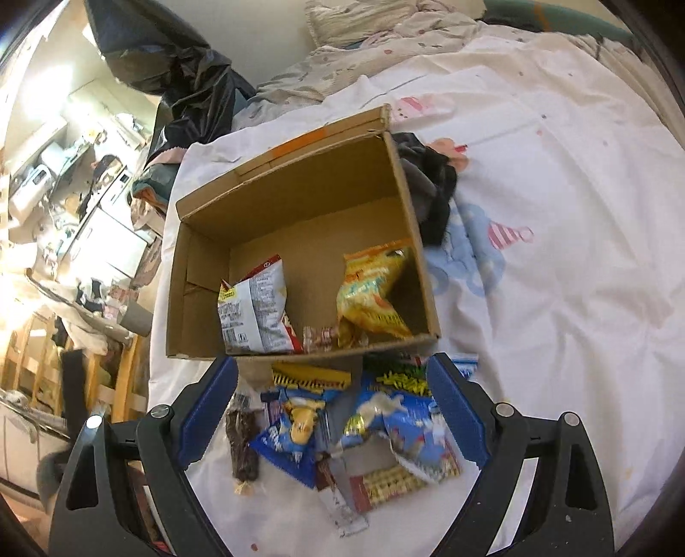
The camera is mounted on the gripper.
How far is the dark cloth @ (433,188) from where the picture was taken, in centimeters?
Depth: 26.4 centimeters.
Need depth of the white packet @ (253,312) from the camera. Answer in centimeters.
Roughly 28.1 centimeters.
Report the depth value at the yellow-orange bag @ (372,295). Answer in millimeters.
Somewhere near 209 millimeters.
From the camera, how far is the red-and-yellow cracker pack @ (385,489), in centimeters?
It's about 17.0 centimeters away.
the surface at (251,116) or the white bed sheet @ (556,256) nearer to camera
The white bed sheet @ (556,256) is closest.
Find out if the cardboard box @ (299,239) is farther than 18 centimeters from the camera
yes
